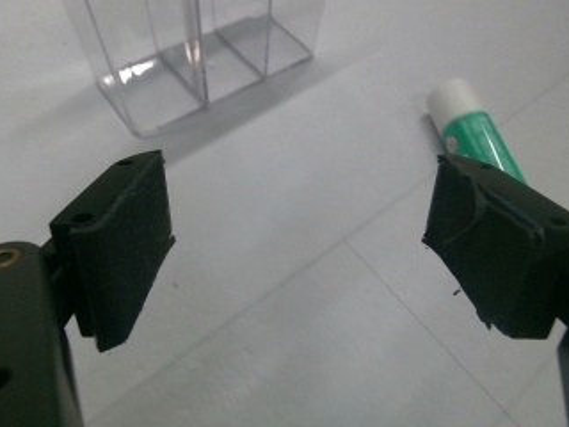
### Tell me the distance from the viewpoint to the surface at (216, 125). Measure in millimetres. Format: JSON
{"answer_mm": 213}

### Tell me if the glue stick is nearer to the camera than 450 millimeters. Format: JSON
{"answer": true}

